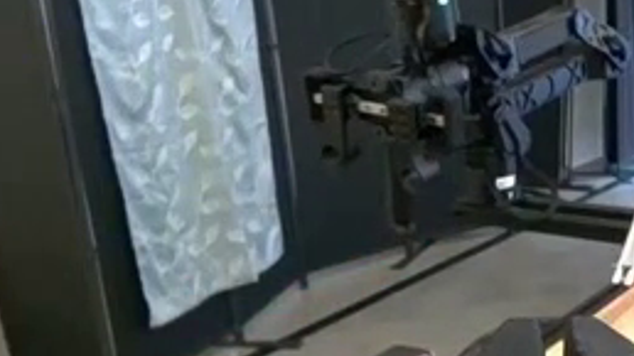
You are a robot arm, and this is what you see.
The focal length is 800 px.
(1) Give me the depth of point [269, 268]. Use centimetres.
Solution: Approximately 310.6 centimetres.
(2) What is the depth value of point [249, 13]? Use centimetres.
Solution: Estimated at 297.2 centimetres.
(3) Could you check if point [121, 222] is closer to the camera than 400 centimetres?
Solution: yes
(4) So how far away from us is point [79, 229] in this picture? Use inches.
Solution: 99.0 inches, roughly.
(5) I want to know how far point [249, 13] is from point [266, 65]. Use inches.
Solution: Best guess: 8.8 inches.
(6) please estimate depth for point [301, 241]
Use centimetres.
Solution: Maybe 332.1 centimetres.
